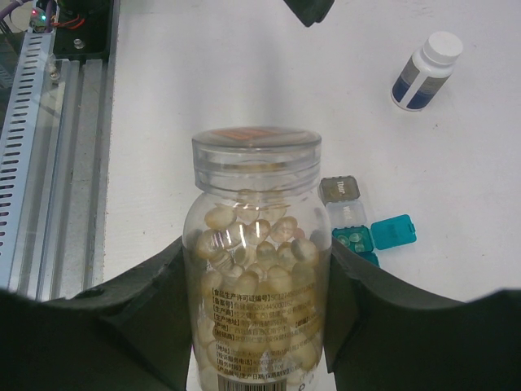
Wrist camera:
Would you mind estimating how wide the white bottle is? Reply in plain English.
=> The width of the white bottle is 4.9 cm.
